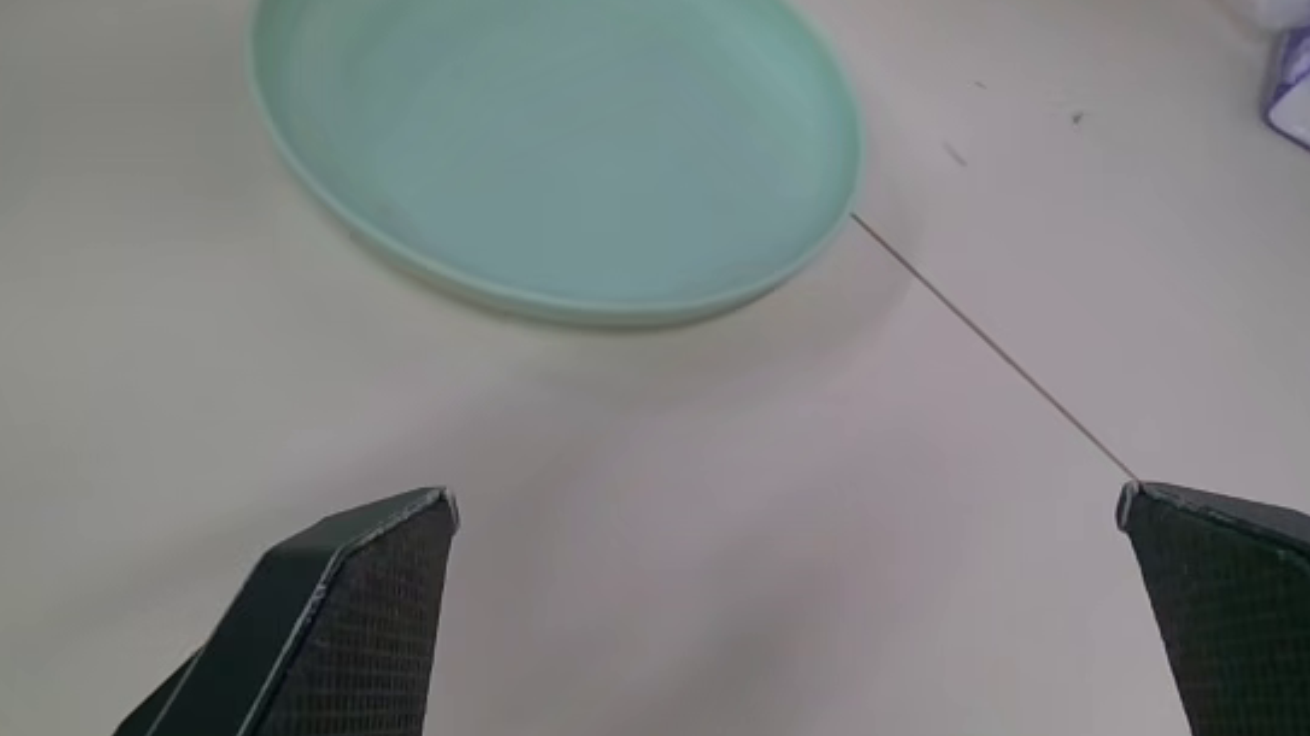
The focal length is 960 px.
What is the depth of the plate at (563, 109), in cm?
30.3
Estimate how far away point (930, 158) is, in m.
0.393
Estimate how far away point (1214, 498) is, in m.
0.093
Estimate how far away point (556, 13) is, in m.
0.362
